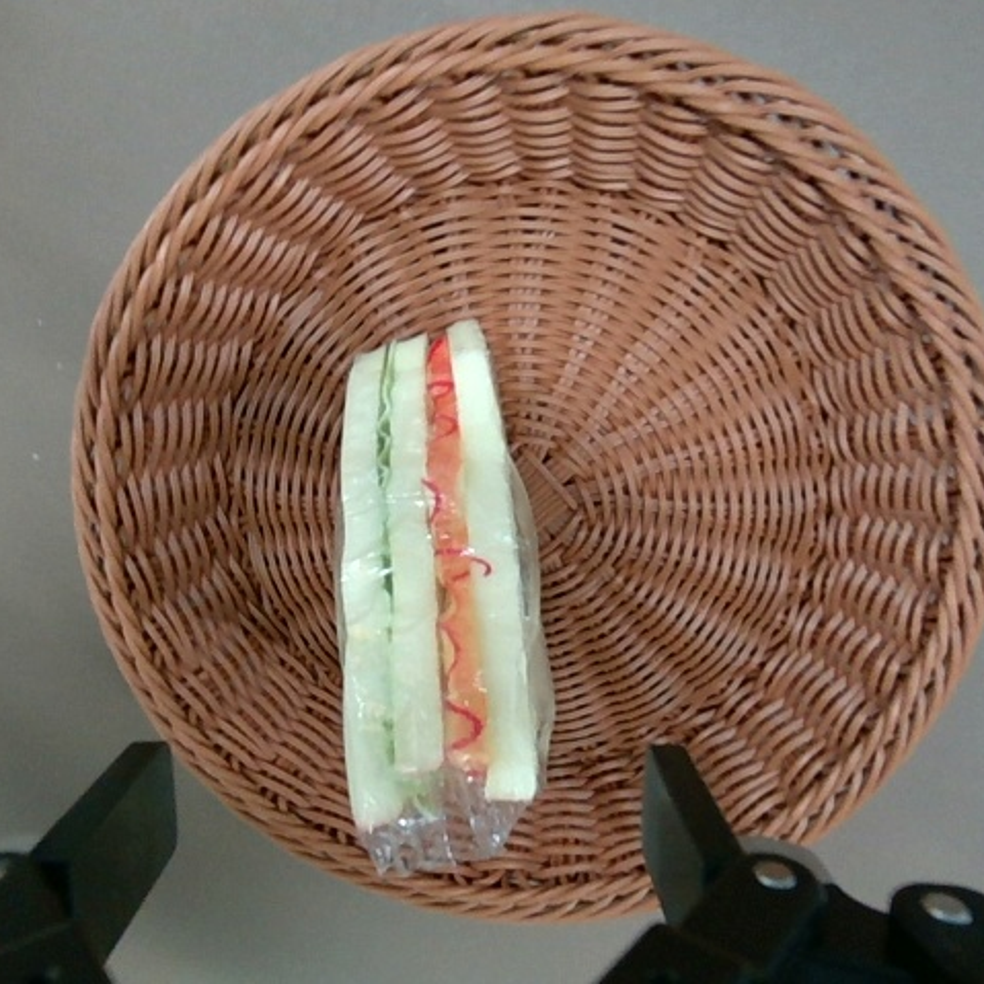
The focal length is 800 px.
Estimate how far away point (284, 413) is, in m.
0.291
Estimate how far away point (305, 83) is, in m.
0.221
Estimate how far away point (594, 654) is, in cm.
30.2
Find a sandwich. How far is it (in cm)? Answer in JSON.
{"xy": [432, 584], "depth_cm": 21.6}
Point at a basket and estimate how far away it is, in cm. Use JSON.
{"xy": [757, 409], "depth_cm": 27.4}
